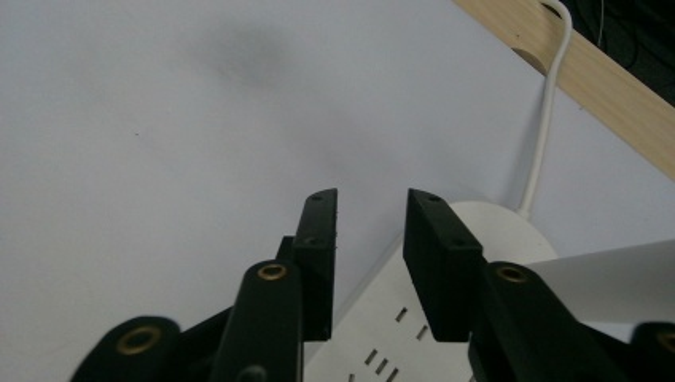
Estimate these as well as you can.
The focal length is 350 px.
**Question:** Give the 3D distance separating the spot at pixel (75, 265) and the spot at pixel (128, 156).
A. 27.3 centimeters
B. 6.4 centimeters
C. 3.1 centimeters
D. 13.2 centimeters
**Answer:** B

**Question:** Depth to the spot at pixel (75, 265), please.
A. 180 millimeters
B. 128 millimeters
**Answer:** A

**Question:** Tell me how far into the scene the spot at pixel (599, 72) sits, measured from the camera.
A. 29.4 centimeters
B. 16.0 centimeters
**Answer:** A

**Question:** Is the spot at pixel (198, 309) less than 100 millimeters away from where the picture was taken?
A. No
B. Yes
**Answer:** A

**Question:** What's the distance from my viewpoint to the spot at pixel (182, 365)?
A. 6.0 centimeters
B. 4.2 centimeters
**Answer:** A

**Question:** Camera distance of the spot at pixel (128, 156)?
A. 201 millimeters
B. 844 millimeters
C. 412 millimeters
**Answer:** A

